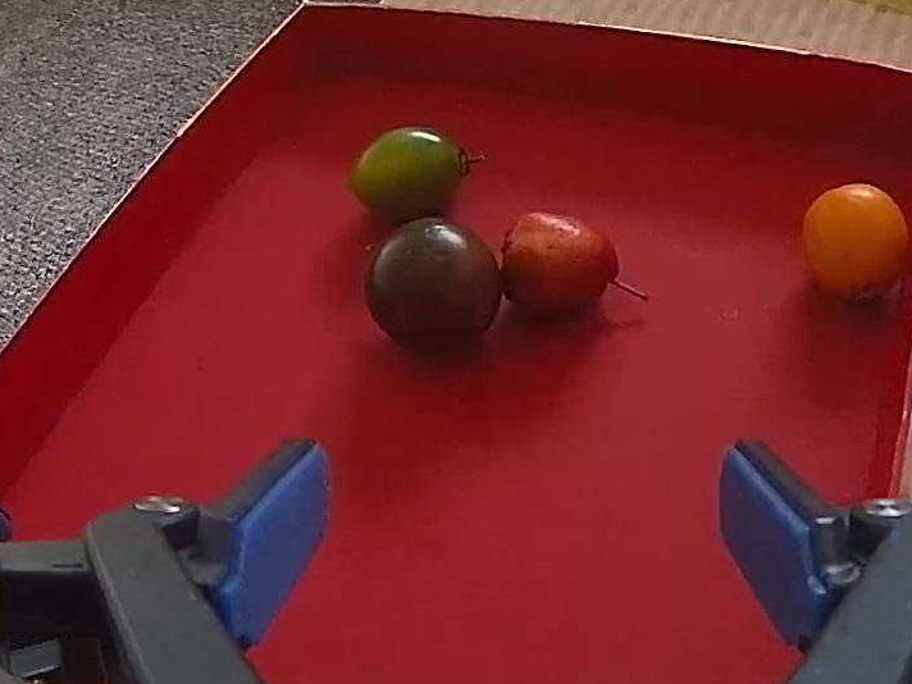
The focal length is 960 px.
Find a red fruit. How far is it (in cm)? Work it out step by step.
Pixel: (559, 261)
Edges: (501, 265), (619, 265)
Apparent size = 619 - 501 = 118 px
Actual size ≈ 3.3 cm
Distance from the camera = focal length · actual size / apparent size = 960 · 3.3 / 118 = 26.8 cm
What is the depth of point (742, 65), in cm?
31.2
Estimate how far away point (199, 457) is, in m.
0.261
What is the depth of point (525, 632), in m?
0.214
